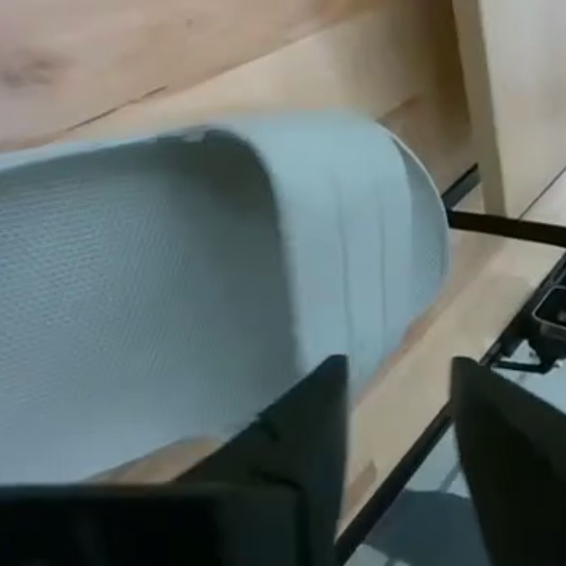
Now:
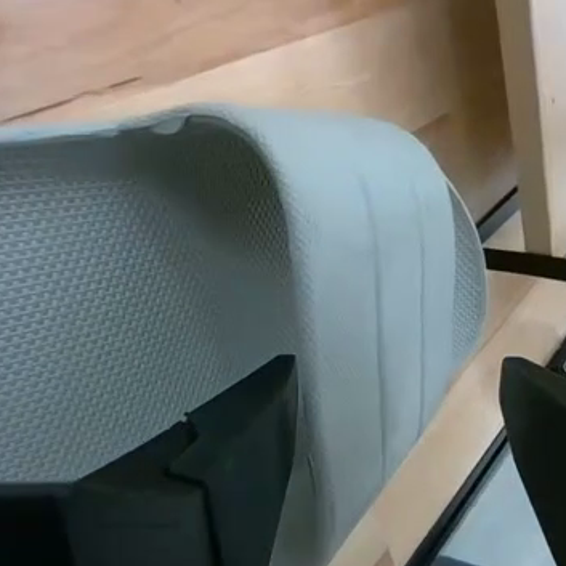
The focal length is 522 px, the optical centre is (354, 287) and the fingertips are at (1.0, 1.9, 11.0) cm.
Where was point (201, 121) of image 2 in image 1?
[216, 134]
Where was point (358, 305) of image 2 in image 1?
[330, 276]
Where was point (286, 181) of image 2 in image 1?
[276, 181]
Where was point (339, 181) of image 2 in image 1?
[316, 178]
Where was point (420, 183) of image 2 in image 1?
[382, 172]
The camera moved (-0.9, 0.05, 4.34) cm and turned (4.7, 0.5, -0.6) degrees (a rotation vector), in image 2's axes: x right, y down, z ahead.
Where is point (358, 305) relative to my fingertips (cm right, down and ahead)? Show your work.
Same point in image 1: (330, 276)
Lens distortion: small
Without the rotation = (330, 276) rotated by (-4.7, -0.5, 0.6) degrees = (325, 319)
Parallax in x = 325 − 358 = -33 px
Pixels from centre = 325 − 354 = -29 px
Depth = (focal length × move right − pixels from centre × move ahead) / parallax = (522 × (-0.9) − (-29) × 4.34) / (-33) = (-469.8 − (-125.86)) / (-33) = -343.94 / (-33) = 10.4 cm
Right of the camera = (x − centre x) × depth / focal length = (358 − 354) × 10.4 / 522 = 0.1 cm
Down from the camera = (y − centre y) × depth / focal length = (305 − 287) × 10.4 / 522 = 0.4 cm
Offset = (right, down, depth) − fingertips = (0.1, 0.4, 10.4) − (1.0, 1.9, 11.0) = (-0.9, -1.5, -0.6) cm
Between the fingers? maybe
